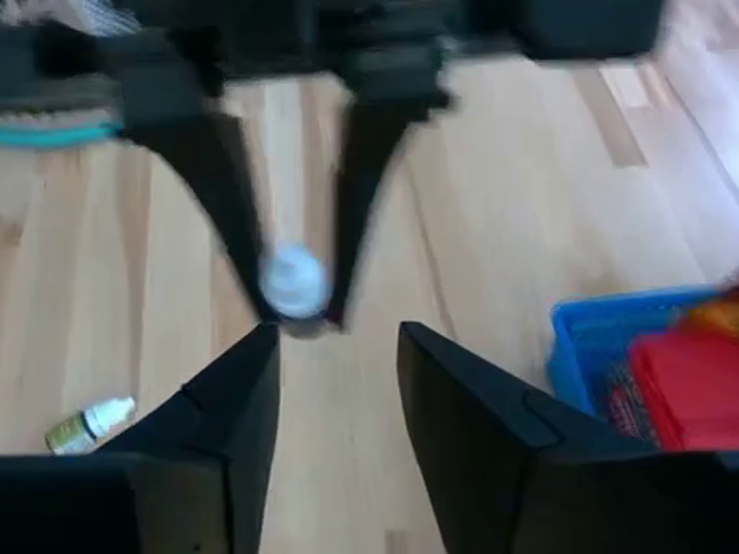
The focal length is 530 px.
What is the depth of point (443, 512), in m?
0.08
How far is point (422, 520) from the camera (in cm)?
26.8
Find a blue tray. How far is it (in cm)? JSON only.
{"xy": [598, 322], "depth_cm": 26.0}
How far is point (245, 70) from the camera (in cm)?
14.6
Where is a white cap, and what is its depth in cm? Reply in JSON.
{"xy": [293, 282], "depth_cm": 14.6}
